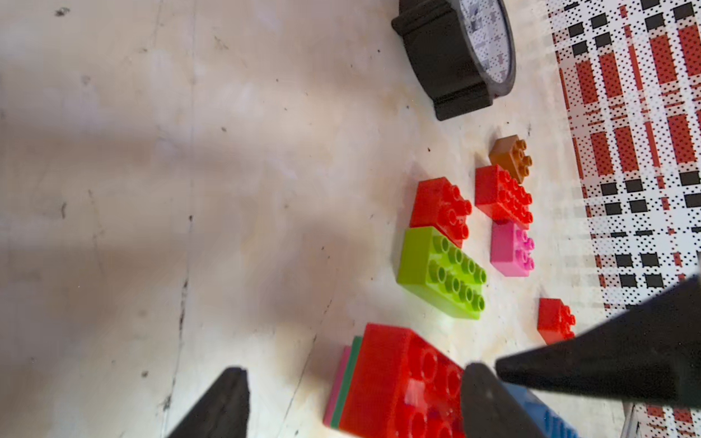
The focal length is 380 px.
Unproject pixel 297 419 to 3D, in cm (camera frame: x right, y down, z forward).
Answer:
(-2.1, 7.4, 16.3)

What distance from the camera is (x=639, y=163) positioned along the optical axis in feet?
1.929

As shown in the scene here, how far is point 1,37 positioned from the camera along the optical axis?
0.325 feet

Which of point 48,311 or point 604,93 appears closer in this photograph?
point 48,311

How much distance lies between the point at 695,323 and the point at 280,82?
0.556 feet

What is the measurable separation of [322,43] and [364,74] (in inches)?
1.34

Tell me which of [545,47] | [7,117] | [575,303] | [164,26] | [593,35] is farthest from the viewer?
[593,35]

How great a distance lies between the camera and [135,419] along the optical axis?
0.120 m

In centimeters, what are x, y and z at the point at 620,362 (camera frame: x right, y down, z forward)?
(8.8, 4.3, 12.8)

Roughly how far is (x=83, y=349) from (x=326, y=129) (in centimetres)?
12.4

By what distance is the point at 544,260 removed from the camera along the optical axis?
406 mm

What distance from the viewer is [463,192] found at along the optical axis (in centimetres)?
28.9

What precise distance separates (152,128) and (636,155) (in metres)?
0.698

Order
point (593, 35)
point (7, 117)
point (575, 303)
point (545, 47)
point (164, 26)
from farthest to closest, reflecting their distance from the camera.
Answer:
point (593, 35) → point (545, 47) → point (575, 303) → point (164, 26) → point (7, 117)

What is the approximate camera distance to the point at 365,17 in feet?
0.718

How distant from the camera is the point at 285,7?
6.83 inches

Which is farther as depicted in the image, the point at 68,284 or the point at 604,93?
the point at 604,93

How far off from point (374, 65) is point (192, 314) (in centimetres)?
16.2

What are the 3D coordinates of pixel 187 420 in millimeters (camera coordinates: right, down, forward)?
(-32, 36, 79)

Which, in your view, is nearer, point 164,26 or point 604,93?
point 164,26

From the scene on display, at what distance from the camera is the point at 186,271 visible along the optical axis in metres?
0.133

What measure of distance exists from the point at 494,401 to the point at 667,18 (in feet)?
2.323

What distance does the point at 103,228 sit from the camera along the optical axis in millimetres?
115
